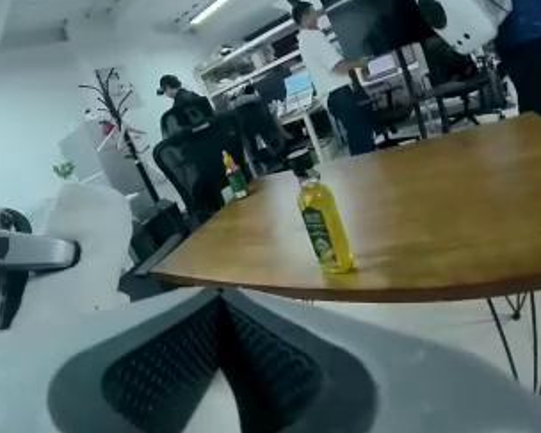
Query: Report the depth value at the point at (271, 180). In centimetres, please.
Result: Roughly 102.9 centimetres.
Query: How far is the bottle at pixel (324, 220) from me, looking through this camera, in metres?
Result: Depth: 0.417 metres.
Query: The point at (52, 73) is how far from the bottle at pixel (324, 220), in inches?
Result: roughly 133.8 inches
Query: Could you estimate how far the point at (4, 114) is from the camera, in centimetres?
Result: That's 173.3 centimetres.
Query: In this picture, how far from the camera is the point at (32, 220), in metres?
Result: Roughly 1.592 metres.
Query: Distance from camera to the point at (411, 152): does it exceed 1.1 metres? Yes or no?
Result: no
